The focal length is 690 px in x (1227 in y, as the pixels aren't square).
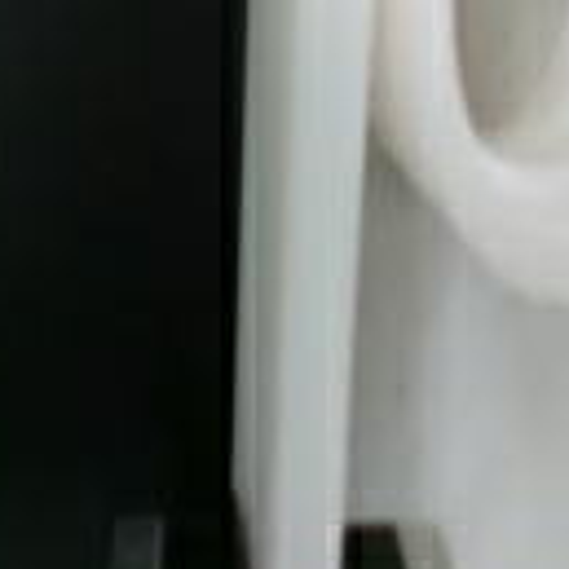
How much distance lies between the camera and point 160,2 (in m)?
0.091

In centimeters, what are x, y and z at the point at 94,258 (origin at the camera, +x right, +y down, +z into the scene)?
(-2.6, -0.2, 9.5)

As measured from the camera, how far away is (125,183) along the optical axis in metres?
0.094

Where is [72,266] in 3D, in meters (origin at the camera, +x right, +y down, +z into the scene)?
(-0.029, -0.001, 0.095)

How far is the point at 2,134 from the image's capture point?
90mm

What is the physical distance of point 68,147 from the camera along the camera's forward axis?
0.301 feet

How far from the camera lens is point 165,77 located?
93 millimetres

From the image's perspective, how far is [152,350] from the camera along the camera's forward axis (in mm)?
100

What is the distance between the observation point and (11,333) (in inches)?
3.72

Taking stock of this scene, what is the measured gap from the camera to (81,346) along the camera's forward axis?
0.097 m

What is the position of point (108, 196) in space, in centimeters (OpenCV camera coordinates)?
(-2.4, -0.7, 9.4)

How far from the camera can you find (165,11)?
0.301 feet
